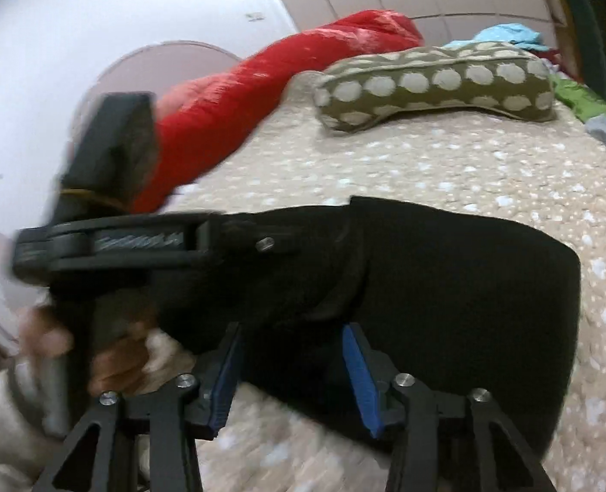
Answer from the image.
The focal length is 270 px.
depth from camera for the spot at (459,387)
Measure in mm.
Depth: 101 mm.
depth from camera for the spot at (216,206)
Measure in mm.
Depth: 393 mm.
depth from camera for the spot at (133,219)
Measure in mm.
Depth: 83 mm.
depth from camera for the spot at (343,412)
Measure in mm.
Depth: 121 mm.
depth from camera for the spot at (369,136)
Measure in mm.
Depth: 366 mm.
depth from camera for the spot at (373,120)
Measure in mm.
Depth: 383 mm.
